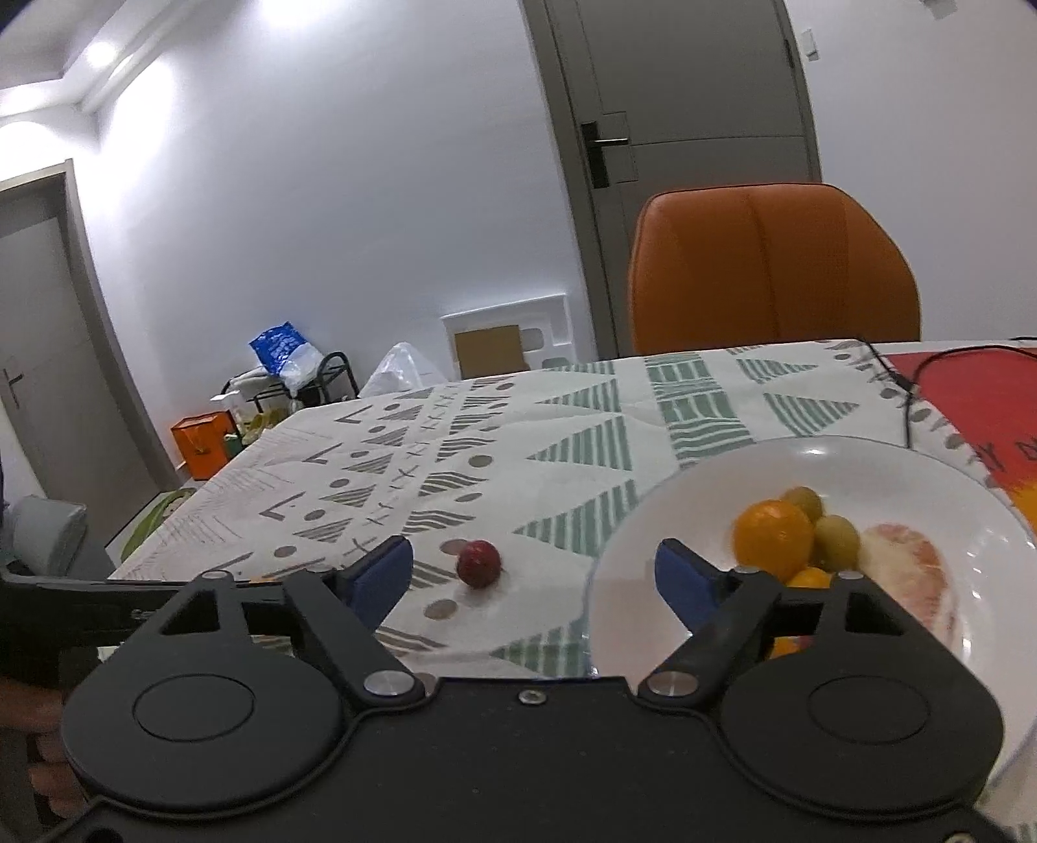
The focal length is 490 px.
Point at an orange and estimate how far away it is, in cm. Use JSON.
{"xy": [772, 537], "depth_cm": 18.8}
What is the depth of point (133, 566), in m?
0.32
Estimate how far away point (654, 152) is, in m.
1.38
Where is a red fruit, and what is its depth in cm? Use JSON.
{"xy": [480, 560], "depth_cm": 24.6}
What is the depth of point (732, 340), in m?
0.66
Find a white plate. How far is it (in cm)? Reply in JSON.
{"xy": [866, 481], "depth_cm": 21.0}
